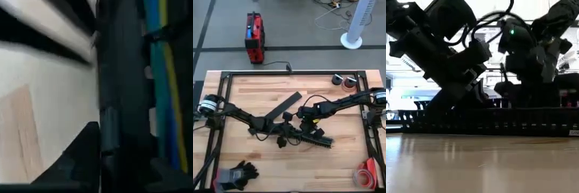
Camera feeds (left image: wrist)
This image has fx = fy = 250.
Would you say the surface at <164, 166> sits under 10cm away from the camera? yes
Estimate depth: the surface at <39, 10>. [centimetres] about 19.0cm
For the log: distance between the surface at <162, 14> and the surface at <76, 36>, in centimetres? about 6.9cm
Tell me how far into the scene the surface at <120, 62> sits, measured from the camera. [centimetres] about 9.6cm
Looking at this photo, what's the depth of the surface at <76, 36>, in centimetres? about 16.7cm
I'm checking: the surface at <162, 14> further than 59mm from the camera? yes
